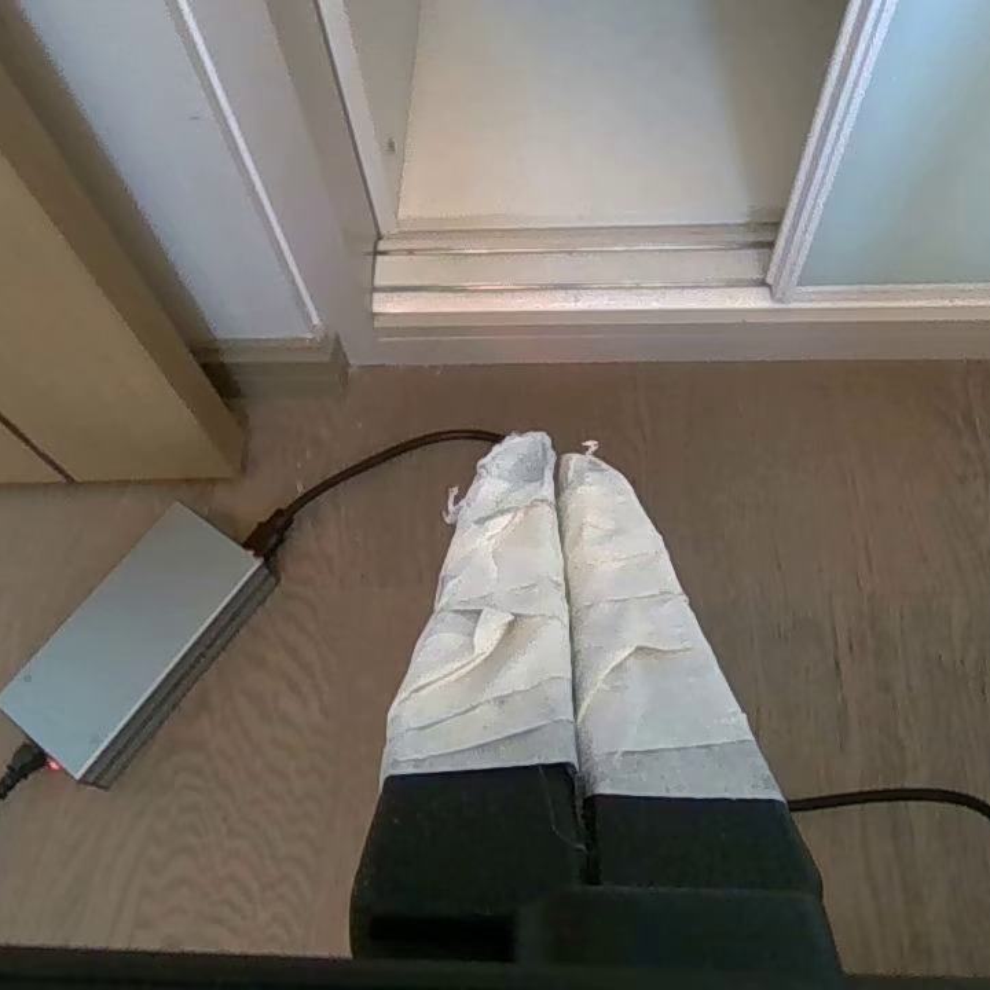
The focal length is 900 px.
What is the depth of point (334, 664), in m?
0.730
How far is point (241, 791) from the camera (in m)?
0.691
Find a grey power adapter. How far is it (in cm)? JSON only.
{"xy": [121, 662], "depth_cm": 68.4}
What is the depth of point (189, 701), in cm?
72.3
